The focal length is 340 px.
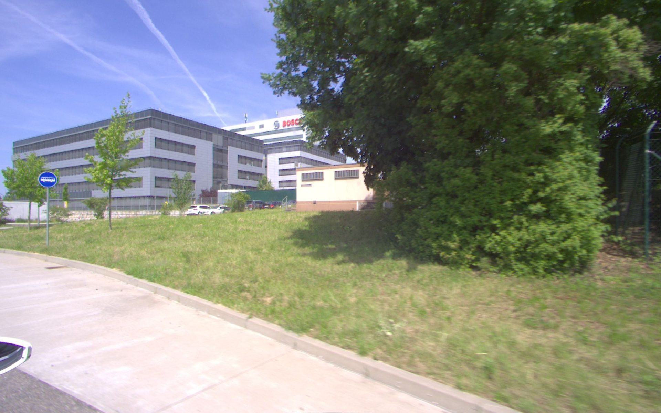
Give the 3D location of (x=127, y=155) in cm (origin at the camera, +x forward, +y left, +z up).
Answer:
(1748, 1051, 285)

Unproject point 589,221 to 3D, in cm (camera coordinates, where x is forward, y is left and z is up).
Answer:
(570, -435, -14)

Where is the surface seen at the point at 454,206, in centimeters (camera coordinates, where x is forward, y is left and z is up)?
(650, -239, 12)

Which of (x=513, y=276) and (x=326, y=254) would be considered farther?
(x=326, y=254)

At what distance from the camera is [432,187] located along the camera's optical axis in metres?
7.06

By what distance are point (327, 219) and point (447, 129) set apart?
10621 millimetres

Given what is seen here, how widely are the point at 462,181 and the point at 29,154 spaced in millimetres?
26240

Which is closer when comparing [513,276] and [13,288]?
[513,276]

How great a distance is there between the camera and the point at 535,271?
227 inches

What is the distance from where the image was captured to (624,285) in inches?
205

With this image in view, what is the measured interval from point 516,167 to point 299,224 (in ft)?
33.2

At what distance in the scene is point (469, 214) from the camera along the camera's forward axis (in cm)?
638

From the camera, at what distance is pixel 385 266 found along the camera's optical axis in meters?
6.69

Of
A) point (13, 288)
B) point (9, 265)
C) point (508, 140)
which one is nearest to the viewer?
point (508, 140)

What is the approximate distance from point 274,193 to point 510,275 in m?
53.7

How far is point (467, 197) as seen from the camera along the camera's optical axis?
6.39 m

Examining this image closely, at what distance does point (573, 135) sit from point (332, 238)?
6537mm

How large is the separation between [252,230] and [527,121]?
10098 mm

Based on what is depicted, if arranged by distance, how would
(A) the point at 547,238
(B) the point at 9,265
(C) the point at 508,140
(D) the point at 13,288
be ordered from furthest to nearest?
(B) the point at 9,265 → (D) the point at 13,288 → (C) the point at 508,140 → (A) the point at 547,238

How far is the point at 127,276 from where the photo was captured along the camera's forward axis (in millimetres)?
7609

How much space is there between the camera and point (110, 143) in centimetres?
1685

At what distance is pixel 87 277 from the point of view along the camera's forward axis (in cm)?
827

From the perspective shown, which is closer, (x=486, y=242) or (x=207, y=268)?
(x=486, y=242)
